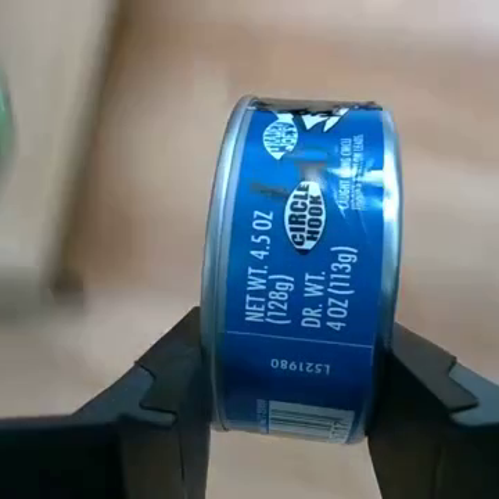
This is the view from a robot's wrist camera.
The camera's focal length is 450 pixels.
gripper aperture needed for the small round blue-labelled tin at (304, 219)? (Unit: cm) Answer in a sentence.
The real width of the small round blue-labelled tin at (304, 219) is roughly 3.3 centimetres.
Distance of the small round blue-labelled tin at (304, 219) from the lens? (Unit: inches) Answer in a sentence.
The camera sees the small round blue-labelled tin at (304, 219) at a depth of 3.0 inches.
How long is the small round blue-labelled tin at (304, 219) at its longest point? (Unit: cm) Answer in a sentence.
A ruler laid along the small round blue-labelled tin at (304, 219) would read about 6.6 centimetres.
